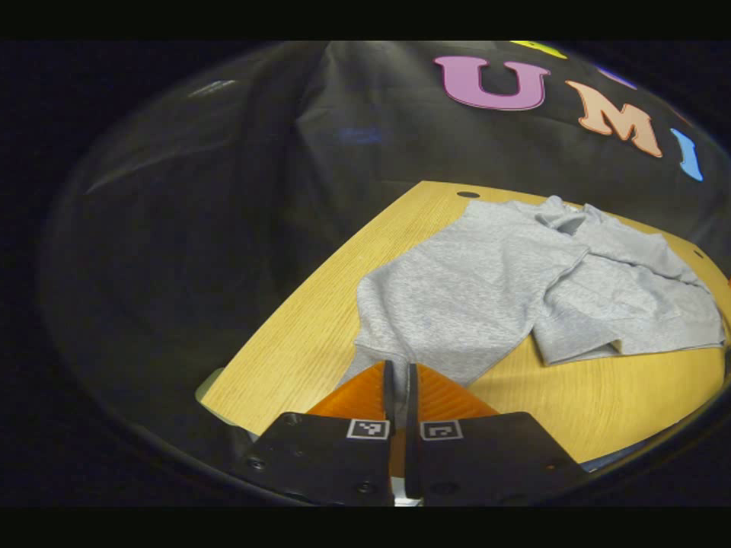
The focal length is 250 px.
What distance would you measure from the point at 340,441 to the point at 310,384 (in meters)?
0.112

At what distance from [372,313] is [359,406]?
0.105m

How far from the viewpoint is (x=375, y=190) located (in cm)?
77.2

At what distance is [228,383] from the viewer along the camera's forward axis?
0.545ft

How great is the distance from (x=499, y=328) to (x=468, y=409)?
0.110m

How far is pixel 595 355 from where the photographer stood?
0.417ft

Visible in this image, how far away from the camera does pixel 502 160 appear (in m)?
0.602

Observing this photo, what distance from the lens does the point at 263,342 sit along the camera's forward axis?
0.205 metres

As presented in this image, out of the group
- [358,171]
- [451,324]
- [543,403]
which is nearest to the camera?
[543,403]

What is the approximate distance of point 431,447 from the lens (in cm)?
5.5

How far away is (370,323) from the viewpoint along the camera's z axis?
0.610 feet

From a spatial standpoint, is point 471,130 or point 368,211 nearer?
point 471,130

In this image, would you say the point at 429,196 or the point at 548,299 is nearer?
the point at 548,299

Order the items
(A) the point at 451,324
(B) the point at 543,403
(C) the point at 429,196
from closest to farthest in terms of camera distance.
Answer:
(B) the point at 543,403
(A) the point at 451,324
(C) the point at 429,196

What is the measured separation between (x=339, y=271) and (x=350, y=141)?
1.957ft

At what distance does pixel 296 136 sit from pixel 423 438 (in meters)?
0.863

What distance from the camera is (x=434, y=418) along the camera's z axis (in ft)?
0.258

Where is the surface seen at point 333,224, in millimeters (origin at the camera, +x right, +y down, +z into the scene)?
(-123, -207, 876)

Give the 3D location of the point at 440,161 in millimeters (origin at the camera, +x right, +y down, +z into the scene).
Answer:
(219, -406, 665)

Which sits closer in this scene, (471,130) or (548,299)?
(548,299)

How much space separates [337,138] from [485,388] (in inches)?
31.32

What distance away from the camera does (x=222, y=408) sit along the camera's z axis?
14.4 cm

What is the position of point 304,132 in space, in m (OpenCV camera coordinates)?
(-0.221, -0.512, 0.646)
